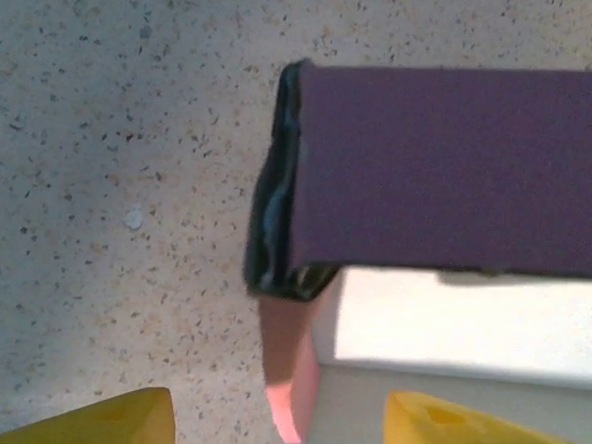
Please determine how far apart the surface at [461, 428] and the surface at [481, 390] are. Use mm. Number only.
98
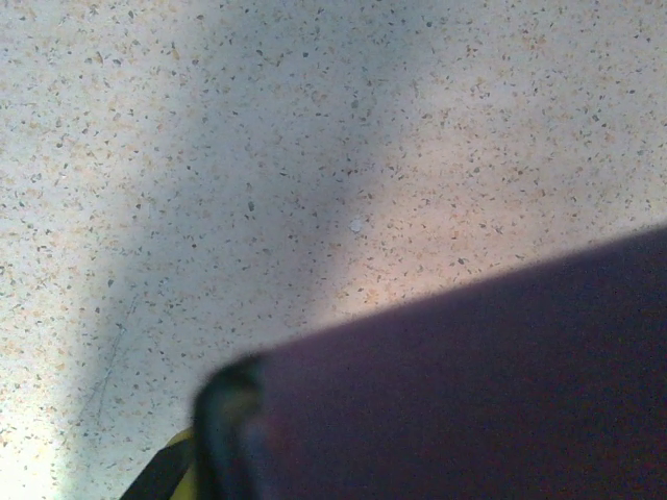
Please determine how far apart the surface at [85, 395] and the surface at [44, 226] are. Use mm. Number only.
106
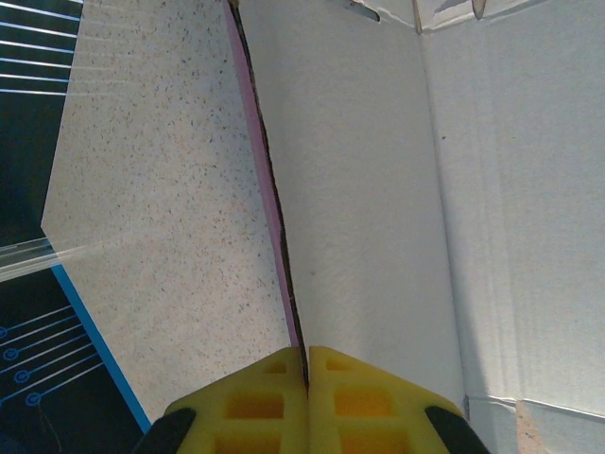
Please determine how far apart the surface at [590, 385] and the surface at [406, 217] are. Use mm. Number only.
123
